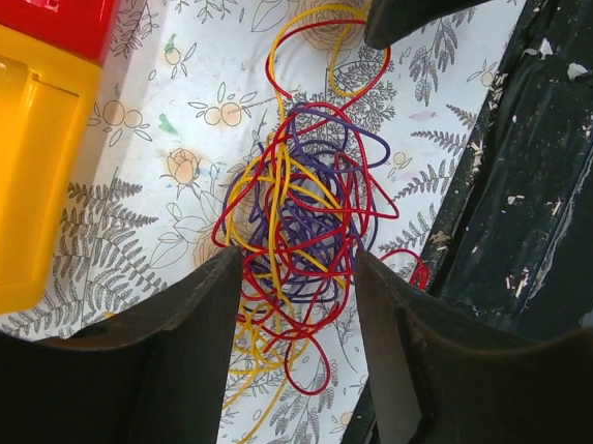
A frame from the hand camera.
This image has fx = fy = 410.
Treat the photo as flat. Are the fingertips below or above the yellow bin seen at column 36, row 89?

below

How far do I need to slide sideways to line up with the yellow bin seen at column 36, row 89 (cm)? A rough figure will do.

left by 11cm

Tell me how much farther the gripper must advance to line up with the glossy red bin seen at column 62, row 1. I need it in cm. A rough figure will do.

about 8cm

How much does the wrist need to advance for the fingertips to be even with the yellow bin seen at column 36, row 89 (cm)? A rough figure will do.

about 6cm

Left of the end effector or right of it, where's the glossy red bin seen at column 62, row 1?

left

